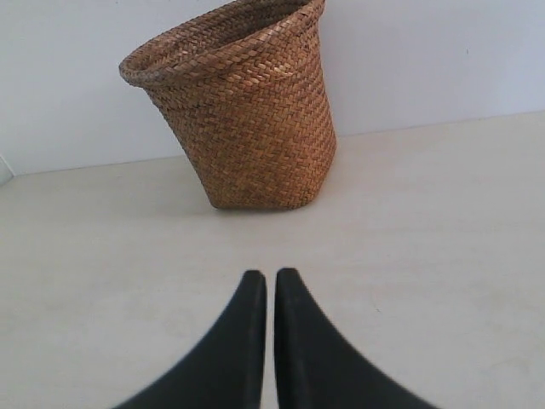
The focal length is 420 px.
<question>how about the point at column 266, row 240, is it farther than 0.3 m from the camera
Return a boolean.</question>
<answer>true</answer>
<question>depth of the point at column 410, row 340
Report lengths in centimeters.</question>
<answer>34.7 cm</answer>
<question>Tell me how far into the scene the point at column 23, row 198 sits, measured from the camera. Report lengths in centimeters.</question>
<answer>92.3 cm</answer>
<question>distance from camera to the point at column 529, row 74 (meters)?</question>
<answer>0.552 m</answer>
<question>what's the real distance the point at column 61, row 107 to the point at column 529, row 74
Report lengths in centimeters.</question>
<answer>82.2 cm</answer>
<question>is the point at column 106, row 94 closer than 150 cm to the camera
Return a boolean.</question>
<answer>true</answer>
